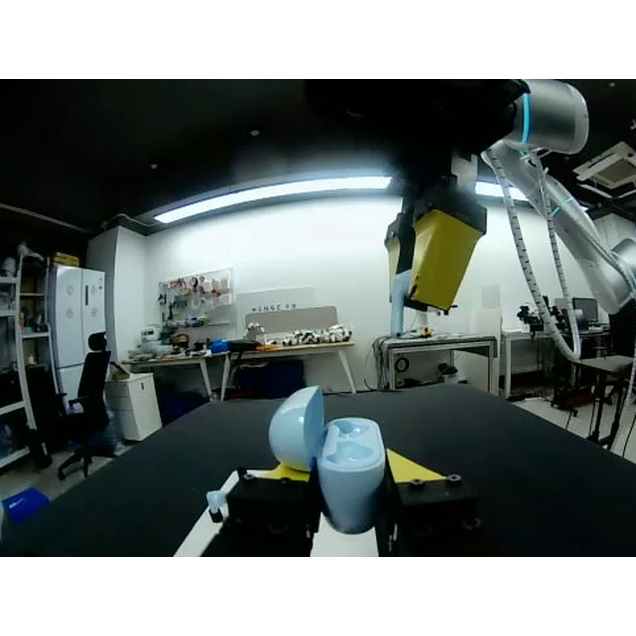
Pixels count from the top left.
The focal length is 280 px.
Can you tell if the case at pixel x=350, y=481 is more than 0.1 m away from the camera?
no
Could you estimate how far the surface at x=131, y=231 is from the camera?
3.21 m
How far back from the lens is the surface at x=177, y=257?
3.40 m
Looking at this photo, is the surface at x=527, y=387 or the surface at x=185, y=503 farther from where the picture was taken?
the surface at x=527, y=387
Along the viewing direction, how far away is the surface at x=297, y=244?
3.20 m
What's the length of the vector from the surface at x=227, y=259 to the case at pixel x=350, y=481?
3.50 m
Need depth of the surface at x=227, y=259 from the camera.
3.29 m
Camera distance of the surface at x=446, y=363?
2.90 m
